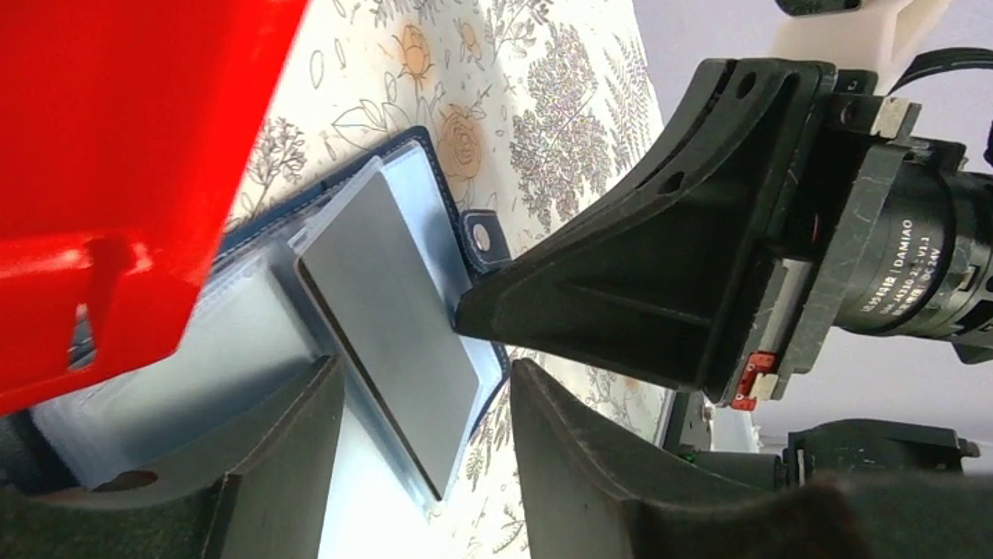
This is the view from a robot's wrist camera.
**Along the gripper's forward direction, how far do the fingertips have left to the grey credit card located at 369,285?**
around 2.7cm

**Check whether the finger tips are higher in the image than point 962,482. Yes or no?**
yes

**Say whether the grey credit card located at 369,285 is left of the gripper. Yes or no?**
yes

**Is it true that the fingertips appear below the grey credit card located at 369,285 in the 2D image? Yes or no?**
yes

